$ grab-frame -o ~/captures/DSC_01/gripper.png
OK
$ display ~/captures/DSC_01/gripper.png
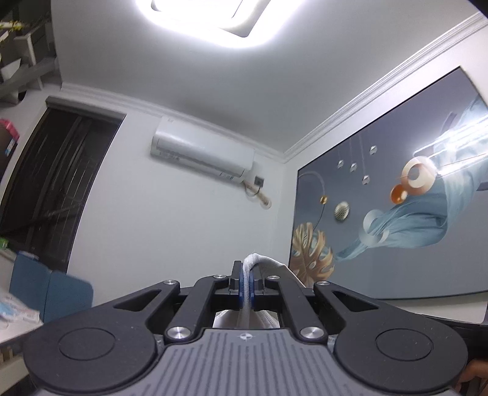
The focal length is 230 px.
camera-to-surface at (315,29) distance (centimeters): 94
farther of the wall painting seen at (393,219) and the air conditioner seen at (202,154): air conditioner
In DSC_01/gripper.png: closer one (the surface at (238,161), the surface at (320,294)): surface at (320,294)
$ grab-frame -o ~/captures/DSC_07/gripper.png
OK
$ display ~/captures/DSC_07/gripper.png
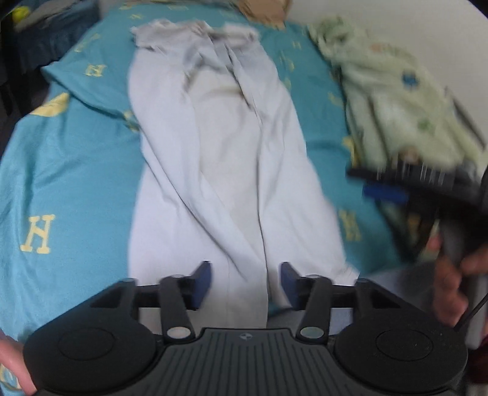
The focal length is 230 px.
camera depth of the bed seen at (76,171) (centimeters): 21
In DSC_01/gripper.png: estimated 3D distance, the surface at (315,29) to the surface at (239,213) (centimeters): 150
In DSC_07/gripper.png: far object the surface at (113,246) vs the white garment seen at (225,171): white garment seen at (225,171)
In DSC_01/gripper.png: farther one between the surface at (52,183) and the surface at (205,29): surface at (52,183)
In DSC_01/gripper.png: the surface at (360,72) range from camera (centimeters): 114
